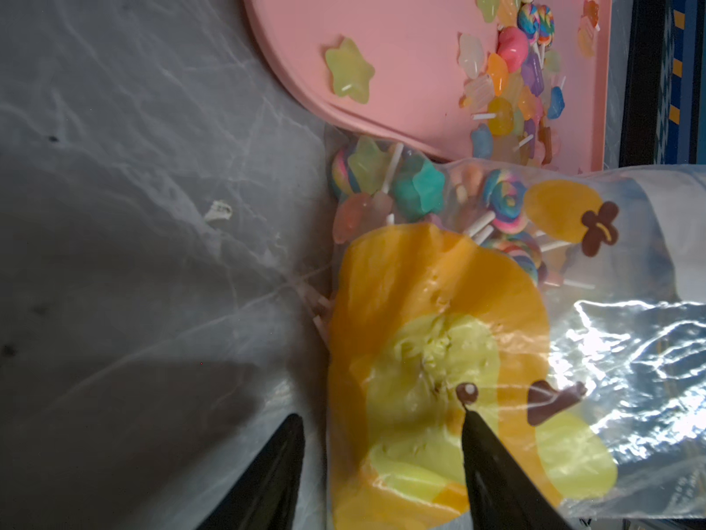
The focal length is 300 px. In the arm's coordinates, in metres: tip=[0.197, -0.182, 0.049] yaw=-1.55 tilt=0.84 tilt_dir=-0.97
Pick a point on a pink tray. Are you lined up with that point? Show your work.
Pink tray: at (404, 34)
Going straight down, the gripper lands at: (378, 423)
Offset right in the image ~ 0.040 m
Offset up in the image ~ 0.145 m
Image right, in the arm's axes = (cos(yaw), sin(yaw)) = (cos(-1.55), sin(-1.55)) = (0.021, -1.000)
Image up, in the arm's axes = (-sin(yaw), cos(yaw)) = (1.000, 0.021)
Move = offset right * image right + offset up * image up = 0.040 * (0.021, -1.000) + 0.145 * (1.000, 0.021) = (0.146, -0.037) m
New position = tip + move = (0.197, -0.182) + (0.146, -0.037) = (0.343, -0.219) m
Length of the move = sqrt(0.146**2 + (-0.037)**2) = 0.151 m
Lined up (within 0.02 m)? 0.151 >= 0.02, so no
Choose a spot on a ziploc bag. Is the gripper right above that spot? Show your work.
Ziploc bag: at (613, 326)
Going straight down, the gripper lands at: (378, 423)
Offset right in the image ~ 0.065 m
Offset up in the image ~ 0.028 m
Image right, in the arm's axes = (cos(yaw), sin(yaw)) = (cos(-1.55), sin(-1.55)) = (0.021, -1.000)
Image up, in the arm's axes = (-sin(yaw), cos(yaw)) = (1.000, 0.021)
Move = offset right * image right + offset up * image up = 0.065 * (0.021, -1.000) + 0.028 * (1.000, 0.021) = (0.029, -0.064) m
New position = tip + move = (0.197, -0.182) + (0.029, -0.064) = (0.226, -0.246) m
Length of the move = sqrt(0.029**2 + (-0.064)**2) = 0.070 m
Lined up (within 0.02 m)? 0.070 >= 0.02, so no
